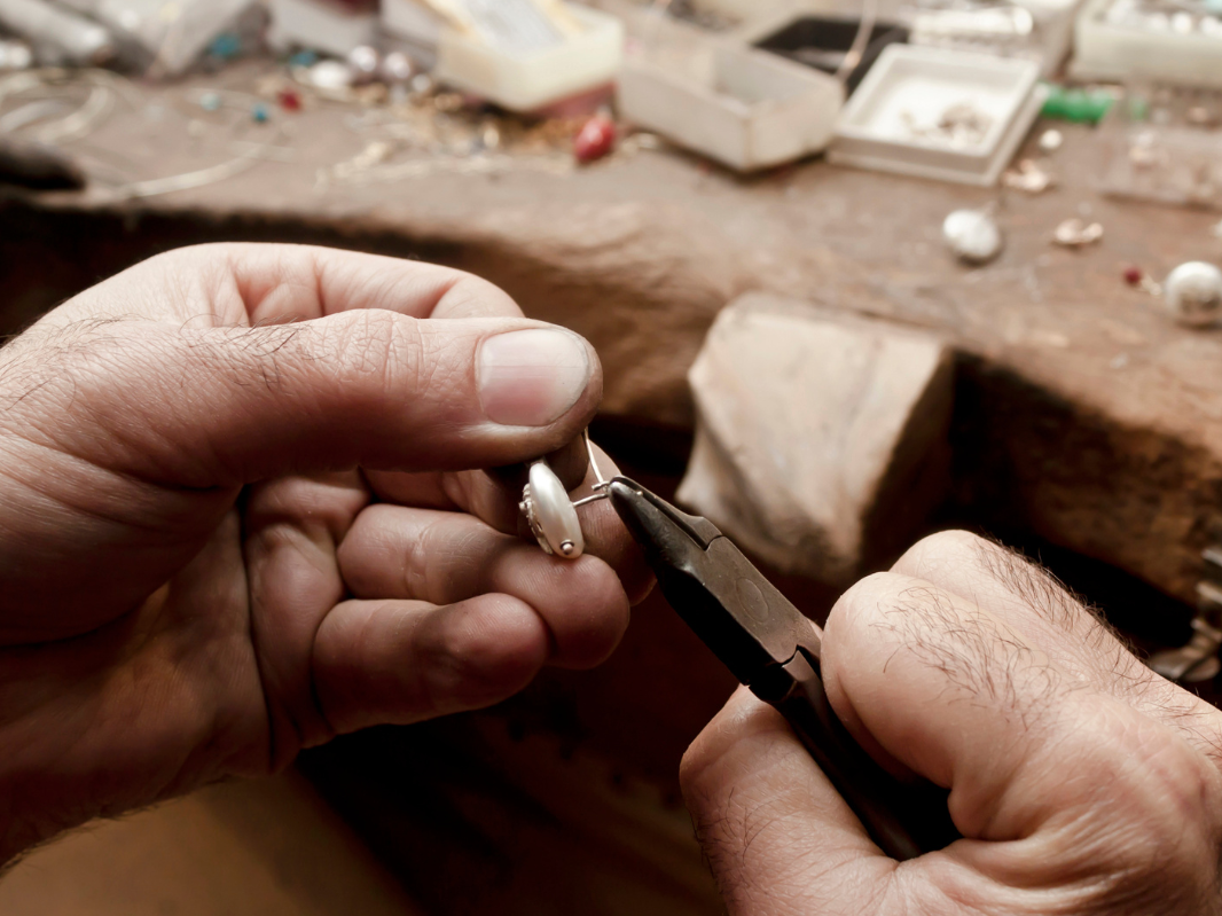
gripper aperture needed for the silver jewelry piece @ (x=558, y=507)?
1.1 centimetres.
